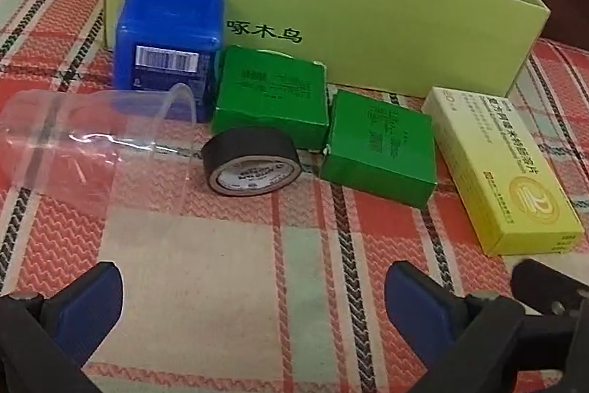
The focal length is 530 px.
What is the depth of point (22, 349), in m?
0.08
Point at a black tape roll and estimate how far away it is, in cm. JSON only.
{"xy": [245, 160], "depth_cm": 25.1}
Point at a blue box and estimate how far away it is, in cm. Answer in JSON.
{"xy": [170, 30], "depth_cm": 26.0}
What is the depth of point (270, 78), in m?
0.31
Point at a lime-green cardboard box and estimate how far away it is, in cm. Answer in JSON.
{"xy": [397, 30], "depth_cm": 31.6}
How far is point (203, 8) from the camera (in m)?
0.28
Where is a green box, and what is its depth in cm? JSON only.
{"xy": [381, 147], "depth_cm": 27.7}
